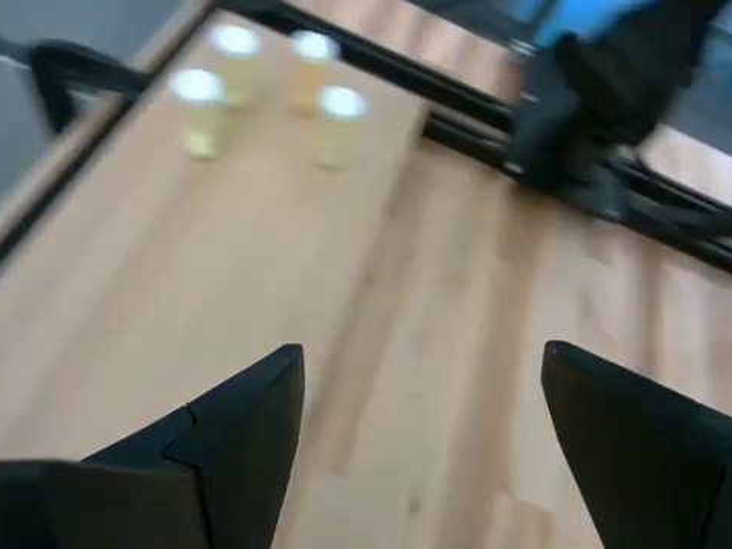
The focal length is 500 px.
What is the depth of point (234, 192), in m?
0.348
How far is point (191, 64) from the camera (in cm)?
38.7
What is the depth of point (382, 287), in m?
0.399
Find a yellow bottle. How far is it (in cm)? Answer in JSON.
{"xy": [317, 51], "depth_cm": 34.6}
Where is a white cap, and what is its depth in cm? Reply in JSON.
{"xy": [237, 40], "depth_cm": 32.9}
